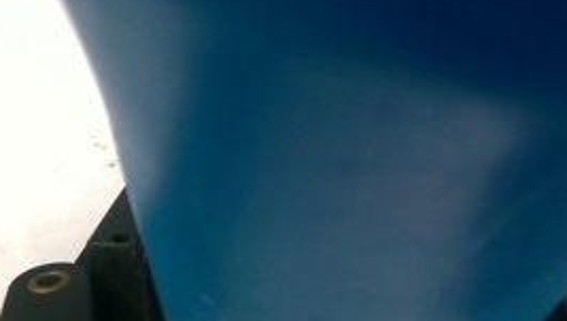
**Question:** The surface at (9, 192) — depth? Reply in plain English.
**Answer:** The camera sees the surface at (9, 192) at a depth of 18.5 cm.

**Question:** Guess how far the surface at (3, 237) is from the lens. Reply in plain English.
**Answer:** The surface at (3, 237) appears at a camera distance of 17.2 cm.

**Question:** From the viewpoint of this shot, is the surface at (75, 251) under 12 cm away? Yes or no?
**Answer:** no

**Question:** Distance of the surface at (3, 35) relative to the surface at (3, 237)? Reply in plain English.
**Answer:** Taking depth into account, the surface at (3, 237) and the surface at (3, 35) are 13.8 cm apart.

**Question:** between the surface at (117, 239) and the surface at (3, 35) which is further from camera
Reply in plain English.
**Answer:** In terms of distance to the camera, between the surface at (117, 239) and the surface at (3, 35) the larger belongs to the surface at (3, 35).

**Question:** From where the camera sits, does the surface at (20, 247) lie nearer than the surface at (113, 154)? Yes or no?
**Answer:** yes

